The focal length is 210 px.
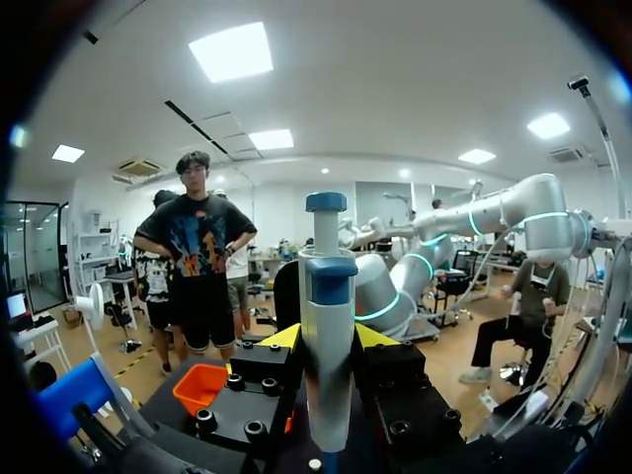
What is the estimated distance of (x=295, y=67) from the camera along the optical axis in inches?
51.24

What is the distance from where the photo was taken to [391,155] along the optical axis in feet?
11.914

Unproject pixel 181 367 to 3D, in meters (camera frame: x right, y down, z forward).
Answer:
(-0.503, 0.421, 0.510)

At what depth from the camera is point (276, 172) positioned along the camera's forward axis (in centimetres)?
419.0

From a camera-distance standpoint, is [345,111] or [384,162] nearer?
[345,111]

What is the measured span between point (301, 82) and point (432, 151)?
109.42 inches

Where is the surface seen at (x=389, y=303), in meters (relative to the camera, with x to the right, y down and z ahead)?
(0.116, 0.103, 0.360)

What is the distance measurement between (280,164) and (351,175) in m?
1.733

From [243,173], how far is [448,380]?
4.703 metres

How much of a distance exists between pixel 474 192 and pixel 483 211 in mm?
4541

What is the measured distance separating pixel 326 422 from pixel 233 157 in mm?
4000

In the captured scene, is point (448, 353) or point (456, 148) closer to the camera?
point (448, 353)

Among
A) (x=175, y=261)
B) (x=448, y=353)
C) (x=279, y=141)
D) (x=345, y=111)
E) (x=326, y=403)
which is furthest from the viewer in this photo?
(x=279, y=141)

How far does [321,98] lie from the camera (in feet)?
6.021

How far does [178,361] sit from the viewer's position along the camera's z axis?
1.503 meters

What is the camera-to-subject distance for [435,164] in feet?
12.150

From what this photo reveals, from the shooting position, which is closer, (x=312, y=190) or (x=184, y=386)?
(x=184, y=386)

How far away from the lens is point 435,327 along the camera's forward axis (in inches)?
86.31

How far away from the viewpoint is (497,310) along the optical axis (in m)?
2.301

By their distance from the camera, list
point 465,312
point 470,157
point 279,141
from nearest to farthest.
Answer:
point 465,312, point 279,141, point 470,157

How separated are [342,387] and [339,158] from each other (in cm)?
390.4

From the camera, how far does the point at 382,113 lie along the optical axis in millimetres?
2134

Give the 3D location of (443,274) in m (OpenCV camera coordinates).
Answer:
(1.335, 0.304, 2.094)
